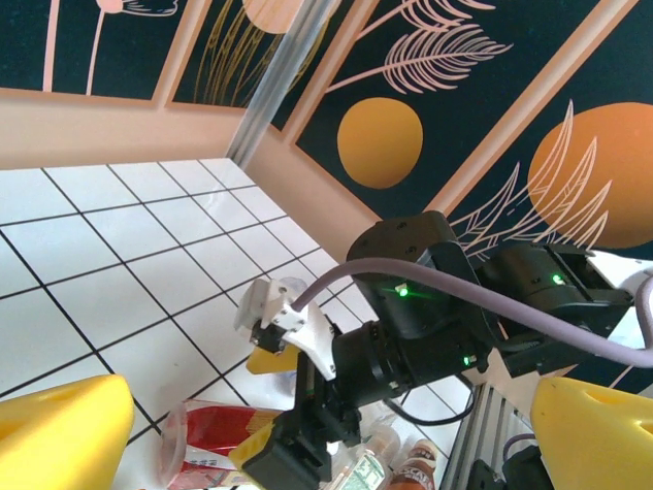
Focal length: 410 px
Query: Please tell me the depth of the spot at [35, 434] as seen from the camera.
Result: Around 6.5 centimeters
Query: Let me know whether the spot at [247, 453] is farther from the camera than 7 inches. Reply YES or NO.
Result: YES
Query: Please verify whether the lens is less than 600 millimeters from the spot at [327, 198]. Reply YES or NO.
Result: NO
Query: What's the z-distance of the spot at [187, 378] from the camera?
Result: Around 46.2 centimeters
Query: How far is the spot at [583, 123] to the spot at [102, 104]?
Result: Around 74.0 centimeters
